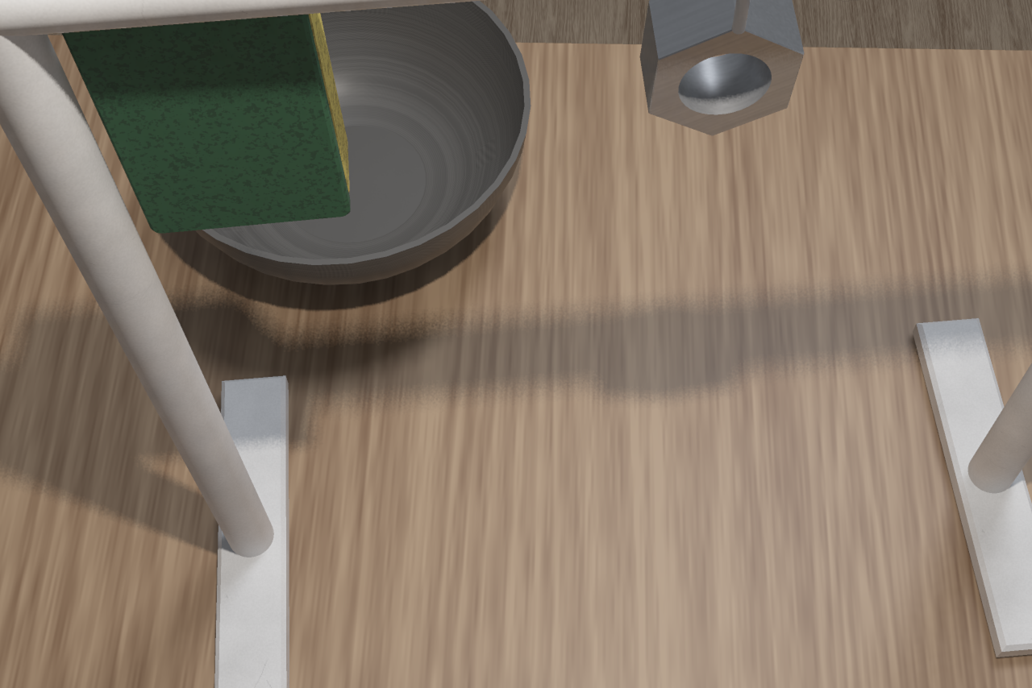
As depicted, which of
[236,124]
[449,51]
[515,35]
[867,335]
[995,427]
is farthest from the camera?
[515,35]

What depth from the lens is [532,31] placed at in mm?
1740

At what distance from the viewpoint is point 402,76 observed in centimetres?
73.6

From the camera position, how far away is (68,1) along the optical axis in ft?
1.03

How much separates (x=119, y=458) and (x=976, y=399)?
396 mm

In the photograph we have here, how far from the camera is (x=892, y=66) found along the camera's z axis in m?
0.75

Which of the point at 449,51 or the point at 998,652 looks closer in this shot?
the point at 998,652

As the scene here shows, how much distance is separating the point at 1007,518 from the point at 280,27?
0.41 meters

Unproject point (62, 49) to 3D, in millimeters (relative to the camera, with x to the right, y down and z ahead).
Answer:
(-250, -163, 773)

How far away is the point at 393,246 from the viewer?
69.7 centimetres

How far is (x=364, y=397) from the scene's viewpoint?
0.66m

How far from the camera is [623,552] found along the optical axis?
622 millimetres

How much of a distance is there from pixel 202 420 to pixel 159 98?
17.1 cm

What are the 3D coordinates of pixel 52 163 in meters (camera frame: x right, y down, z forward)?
(-0.120, -0.047, 0.363)

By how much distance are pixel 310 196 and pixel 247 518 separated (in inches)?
8.61

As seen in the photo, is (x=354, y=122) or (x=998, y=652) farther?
(x=354, y=122)

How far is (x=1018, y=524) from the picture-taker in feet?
2.01
